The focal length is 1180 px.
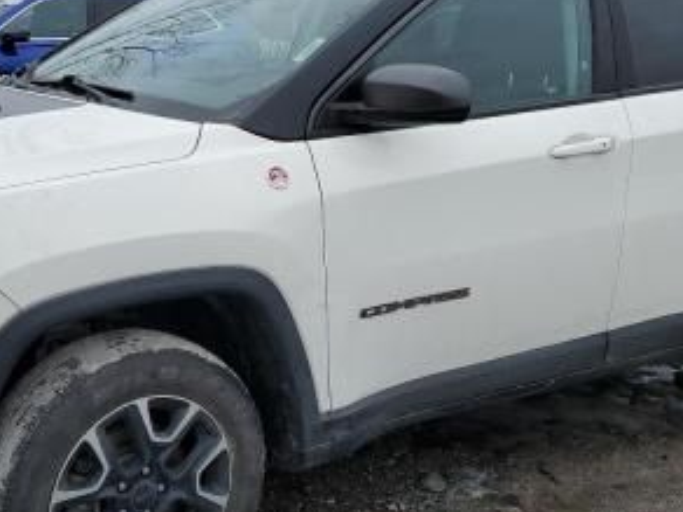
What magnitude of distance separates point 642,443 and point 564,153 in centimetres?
143

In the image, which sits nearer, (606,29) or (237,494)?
(237,494)

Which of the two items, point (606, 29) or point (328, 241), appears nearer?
point (328, 241)

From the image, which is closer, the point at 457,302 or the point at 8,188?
the point at 8,188

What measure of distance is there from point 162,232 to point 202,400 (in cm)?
44

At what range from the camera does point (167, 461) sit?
282cm

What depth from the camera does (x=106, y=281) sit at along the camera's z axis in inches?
103

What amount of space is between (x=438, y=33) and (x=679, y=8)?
3.46 ft

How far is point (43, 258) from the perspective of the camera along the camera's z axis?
2518mm

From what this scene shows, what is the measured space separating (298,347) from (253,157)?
19.2 inches

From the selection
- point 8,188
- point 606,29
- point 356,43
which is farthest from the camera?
point 606,29

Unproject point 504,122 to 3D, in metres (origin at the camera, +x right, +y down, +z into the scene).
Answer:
(0.45, -0.37, 3.37)

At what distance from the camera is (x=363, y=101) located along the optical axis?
302 centimetres

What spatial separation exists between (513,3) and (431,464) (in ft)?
5.10

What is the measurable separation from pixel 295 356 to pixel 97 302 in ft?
1.90

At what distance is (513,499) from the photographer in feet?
12.5

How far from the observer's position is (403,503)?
3.73 metres

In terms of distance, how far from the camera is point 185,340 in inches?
117

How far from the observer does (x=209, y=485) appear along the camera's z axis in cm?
290

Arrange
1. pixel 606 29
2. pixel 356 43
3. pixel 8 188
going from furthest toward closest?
pixel 606 29
pixel 356 43
pixel 8 188

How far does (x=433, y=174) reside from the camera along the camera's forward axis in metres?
3.14

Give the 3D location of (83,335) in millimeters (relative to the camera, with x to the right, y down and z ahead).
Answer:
(-630, 194, 2834)

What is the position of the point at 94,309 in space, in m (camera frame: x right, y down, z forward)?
(-0.55, 0.12, 2.61)
